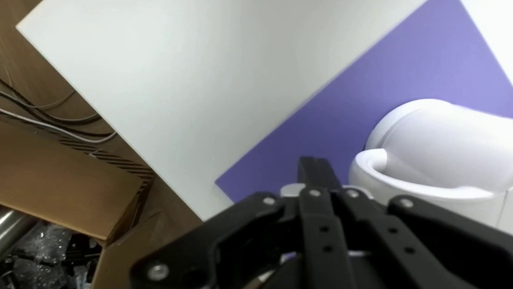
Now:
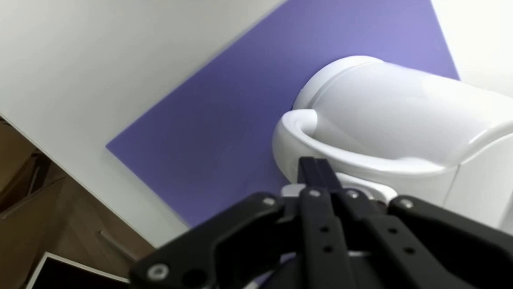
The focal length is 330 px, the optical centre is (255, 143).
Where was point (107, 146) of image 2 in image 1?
[216, 181]
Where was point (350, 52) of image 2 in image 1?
[417, 96]
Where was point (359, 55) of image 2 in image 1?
[425, 98]
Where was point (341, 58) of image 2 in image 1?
[408, 101]
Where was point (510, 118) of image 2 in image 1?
out of view
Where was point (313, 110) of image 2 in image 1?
[383, 149]
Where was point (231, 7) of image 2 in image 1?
[310, 70]
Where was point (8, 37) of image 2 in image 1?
[153, 104]
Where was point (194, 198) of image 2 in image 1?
hidden
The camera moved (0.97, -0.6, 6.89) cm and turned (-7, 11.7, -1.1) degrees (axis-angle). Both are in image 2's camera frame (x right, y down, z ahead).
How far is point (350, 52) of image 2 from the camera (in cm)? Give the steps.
In image 1: (417, 96)
Lens distortion: small
With the camera's turn undone = (417, 96) rotated by (7, -11.7, 1.1) degrees = (344, 61)
Disparity in y = 61 - 52 = 9 px, too small to triangulate
Estimated depth ≈ 32.3 cm
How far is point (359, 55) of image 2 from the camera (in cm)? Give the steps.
In image 1: (425, 98)
Lens distortion: small
With the camera's turn undone = (425, 98) rotated by (7, -11.7, 1.1) degrees = (351, 64)
Disparity in y = 64 - 55 = 9 px, too small to triangulate
Estimated depth ≈ 32.6 cm
